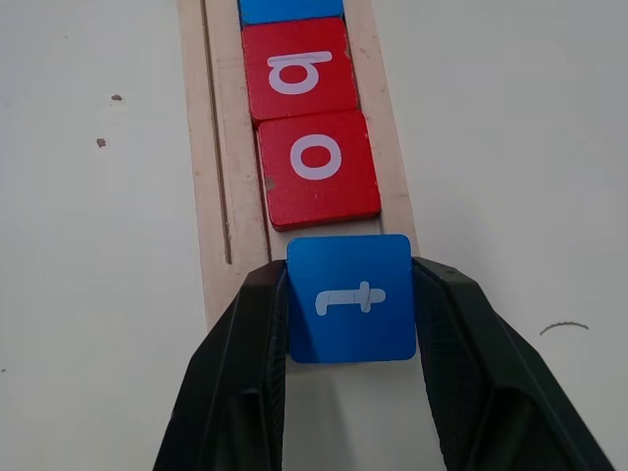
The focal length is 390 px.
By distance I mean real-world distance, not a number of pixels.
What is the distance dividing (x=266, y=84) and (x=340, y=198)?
3.9 centimetres

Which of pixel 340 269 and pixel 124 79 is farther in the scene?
pixel 124 79

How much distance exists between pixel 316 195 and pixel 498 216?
61 mm

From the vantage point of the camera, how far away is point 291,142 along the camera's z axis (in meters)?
0.106

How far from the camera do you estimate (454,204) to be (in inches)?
4.76

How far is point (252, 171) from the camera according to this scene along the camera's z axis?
111 millimetres

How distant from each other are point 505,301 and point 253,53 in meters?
0.106

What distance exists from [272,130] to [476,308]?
0.069 metres

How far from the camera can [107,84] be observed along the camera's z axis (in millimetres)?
129

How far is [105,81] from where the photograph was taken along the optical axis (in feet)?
0.423

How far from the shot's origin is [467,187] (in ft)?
0.400

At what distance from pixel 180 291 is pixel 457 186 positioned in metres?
0.091

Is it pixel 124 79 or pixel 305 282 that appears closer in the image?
pixel 305 282

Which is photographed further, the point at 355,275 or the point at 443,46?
the point at 443,46

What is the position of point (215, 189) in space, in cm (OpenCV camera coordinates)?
(-2.7, -1.3, 11.1)

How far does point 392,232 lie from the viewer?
112 mm

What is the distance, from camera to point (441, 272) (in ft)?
0.275

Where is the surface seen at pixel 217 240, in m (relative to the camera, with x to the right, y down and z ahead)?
(-0.026, 0.002, 0.109)

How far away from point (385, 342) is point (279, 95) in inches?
2.82

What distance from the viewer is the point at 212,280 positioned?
0.109 meters

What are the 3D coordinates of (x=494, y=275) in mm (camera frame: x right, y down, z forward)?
(58, 12, 119)
